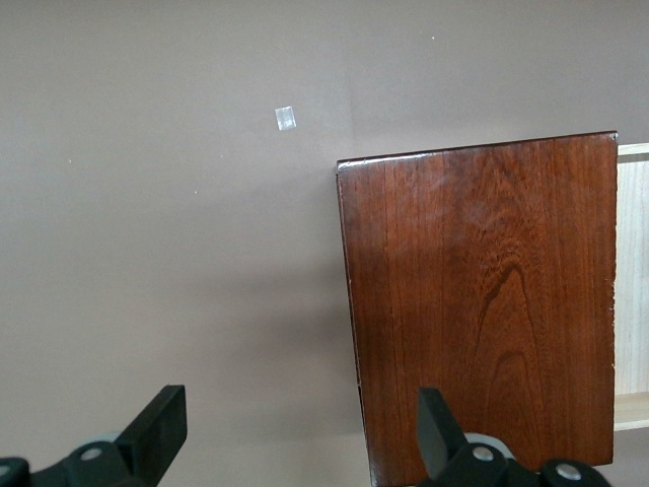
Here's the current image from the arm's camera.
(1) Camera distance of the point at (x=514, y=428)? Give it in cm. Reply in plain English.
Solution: 40.1 centimetres.
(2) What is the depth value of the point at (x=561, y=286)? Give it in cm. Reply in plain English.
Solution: The camera is 37.6 centimetres from the point at (x=561, y=286).
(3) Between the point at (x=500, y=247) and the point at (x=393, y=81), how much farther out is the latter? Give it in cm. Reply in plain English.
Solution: by 17.2 centimetres
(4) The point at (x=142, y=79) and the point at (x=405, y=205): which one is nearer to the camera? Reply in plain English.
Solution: Looks like the point at (x=405, y=205).
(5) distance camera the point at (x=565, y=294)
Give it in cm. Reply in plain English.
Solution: Estimated at 37.7 centimetres.
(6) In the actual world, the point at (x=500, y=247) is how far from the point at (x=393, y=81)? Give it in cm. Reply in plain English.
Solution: 29.4 centimetres
